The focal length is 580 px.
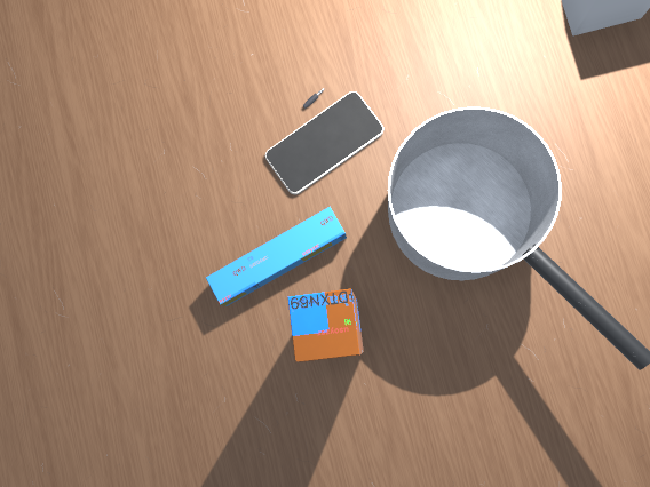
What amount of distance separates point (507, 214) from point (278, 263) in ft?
1.035

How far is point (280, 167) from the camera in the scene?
0.816 m

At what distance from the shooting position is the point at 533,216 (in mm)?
762

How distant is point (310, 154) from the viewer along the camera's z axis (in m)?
0.816

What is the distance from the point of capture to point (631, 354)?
24.01 inches

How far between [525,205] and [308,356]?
0.384 m

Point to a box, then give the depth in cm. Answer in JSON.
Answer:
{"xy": [276, 257], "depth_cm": 76.7}

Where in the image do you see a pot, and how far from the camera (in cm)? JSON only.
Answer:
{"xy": [486, 207], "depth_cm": 78.5}

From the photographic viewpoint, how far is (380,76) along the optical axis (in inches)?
32.86

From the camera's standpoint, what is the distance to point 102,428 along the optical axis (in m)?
0.785

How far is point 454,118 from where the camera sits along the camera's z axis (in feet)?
2.357

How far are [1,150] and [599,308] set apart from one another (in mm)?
847

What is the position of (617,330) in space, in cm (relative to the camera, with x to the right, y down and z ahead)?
(31.4, 9.4, 61.7)

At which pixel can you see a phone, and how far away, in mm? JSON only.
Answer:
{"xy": [324, 143], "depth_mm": 817}

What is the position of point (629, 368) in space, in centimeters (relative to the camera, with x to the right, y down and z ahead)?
(39.3, 16.2, 73.8)

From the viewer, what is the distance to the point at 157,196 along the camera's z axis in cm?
83.4

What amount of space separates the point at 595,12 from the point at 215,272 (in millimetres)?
604
